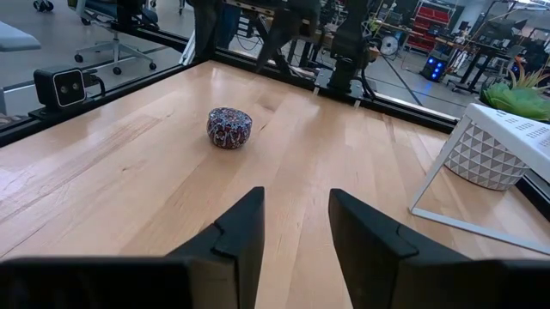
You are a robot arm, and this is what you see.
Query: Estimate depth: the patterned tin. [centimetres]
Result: The patterned tin sits about 37.0 centimetres away.
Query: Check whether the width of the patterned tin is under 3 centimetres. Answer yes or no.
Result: no
